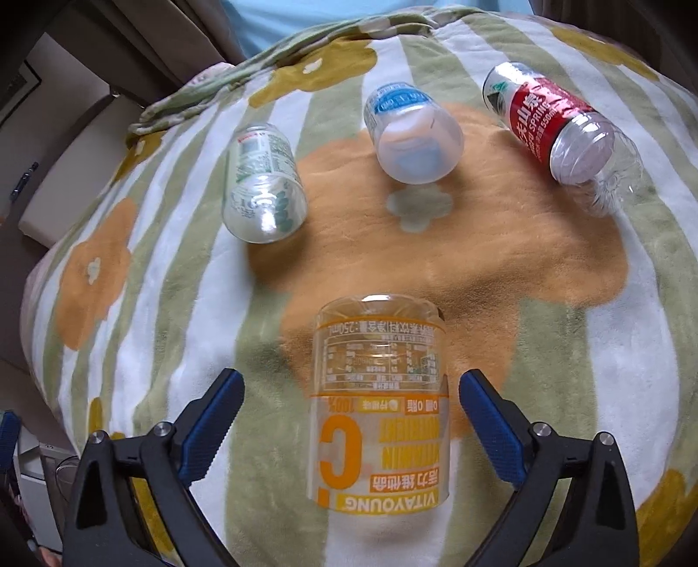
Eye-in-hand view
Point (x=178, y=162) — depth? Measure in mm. 364 mm.
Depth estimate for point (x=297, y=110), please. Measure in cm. 27.8 cm.
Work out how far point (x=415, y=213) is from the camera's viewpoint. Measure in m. 0.148 m.
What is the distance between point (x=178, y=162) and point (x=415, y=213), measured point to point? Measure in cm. 45.1 cm.
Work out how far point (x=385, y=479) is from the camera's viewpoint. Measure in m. 0.074 m.
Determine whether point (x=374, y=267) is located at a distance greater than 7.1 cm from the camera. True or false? True.
